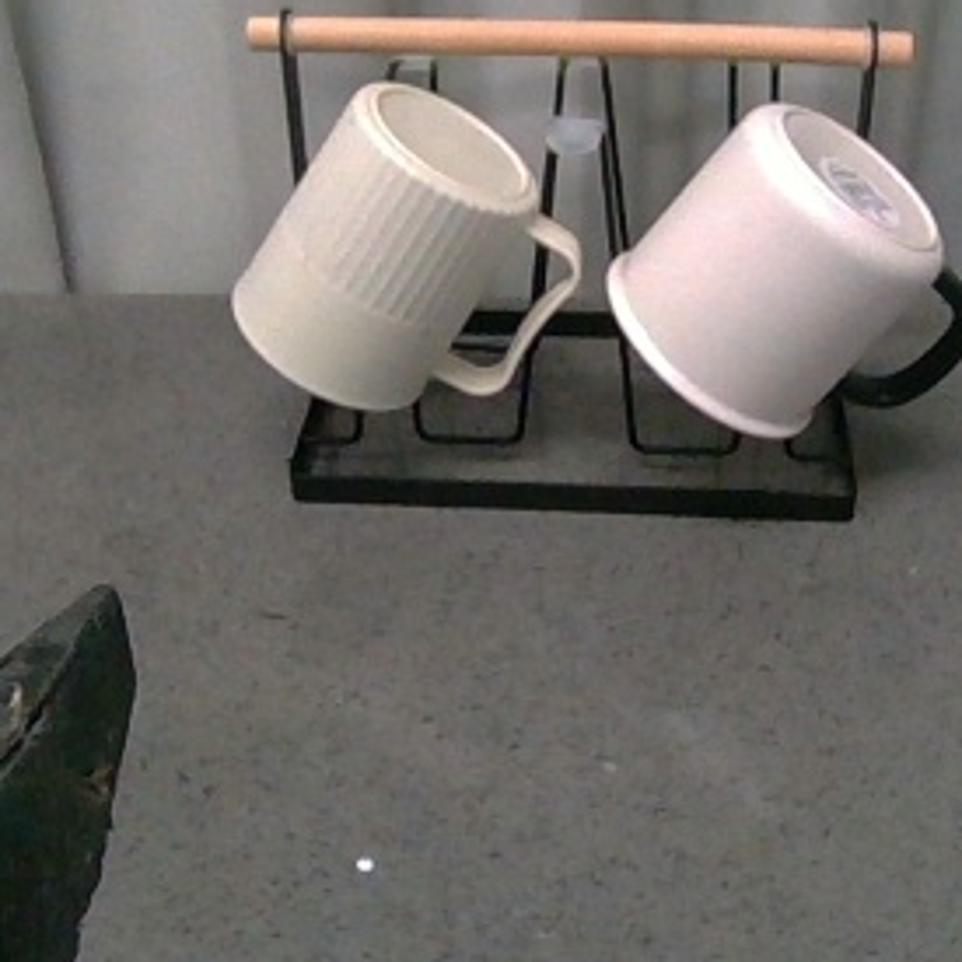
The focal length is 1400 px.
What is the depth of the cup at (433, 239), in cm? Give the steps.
Physical span ≈ 11.6 cm
Opposite edges: (330, 402), (499, 136)
Span in the image = √((499 - 330)² + (402 - 136)²) = 315 px
Distance = focal length · physical span / span in the image = 1400 · 11.6 / 315 = 51.6 cm
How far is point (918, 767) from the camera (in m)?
0.44
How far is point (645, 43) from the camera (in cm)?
53.0
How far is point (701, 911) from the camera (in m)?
0.40
